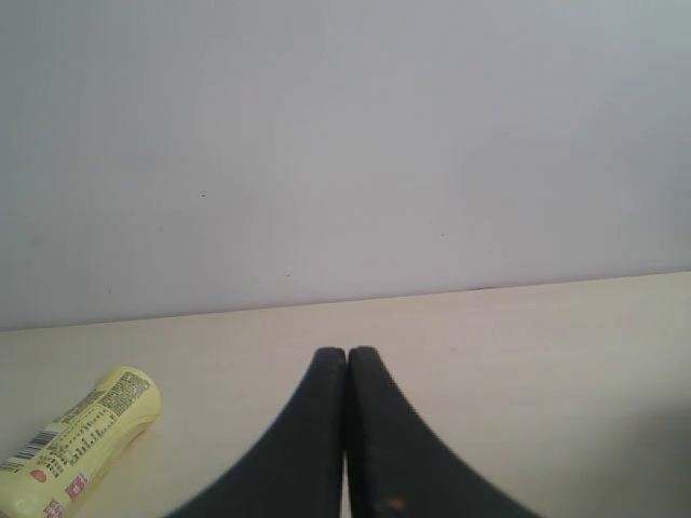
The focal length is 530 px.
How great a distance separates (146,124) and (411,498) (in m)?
0.64

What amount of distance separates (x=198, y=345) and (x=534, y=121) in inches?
18.93

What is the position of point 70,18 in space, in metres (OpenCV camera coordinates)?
(-0.301, -0.243, 0.594)

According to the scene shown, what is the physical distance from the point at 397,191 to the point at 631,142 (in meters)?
0.28

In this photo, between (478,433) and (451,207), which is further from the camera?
(451,207)

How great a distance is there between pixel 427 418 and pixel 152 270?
16.57 inches

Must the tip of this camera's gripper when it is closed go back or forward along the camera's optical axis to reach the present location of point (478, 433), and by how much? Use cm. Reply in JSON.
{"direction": "forward", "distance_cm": 32.9}

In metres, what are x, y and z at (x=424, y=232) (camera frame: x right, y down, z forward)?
(0.105, -0.008, 0.686)

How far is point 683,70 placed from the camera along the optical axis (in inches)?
23.90

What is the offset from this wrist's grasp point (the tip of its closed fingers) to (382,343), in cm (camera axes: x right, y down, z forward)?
(4.3, 8.5, 48.2)

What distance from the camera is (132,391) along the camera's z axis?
1.545 feet

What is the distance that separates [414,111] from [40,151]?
453 mm

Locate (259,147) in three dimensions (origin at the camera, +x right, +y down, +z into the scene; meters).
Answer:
(-0.102, -0.111, 0.645)

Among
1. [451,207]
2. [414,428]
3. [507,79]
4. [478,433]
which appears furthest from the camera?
[451,207]

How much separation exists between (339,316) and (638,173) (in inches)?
15.98

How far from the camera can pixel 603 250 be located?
69.3cm

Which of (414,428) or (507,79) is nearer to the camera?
(414,428)

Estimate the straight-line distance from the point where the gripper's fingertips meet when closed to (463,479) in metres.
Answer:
0.05

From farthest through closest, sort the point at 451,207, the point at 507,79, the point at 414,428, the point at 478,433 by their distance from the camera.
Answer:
the point at 451,207 > the point at 507,79 > the point at 478,433 > the point at 414,428

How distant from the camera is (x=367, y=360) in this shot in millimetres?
108

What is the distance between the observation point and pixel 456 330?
2.006 ft

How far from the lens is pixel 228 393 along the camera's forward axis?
21.25 inches

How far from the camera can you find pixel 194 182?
0.66 m

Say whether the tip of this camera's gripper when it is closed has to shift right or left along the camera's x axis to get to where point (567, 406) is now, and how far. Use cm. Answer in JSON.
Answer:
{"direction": "right", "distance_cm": 19.5}

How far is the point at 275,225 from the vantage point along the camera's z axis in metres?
0.68

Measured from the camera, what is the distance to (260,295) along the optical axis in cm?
72.3

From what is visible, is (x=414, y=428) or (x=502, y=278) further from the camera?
(x=502, y=278)
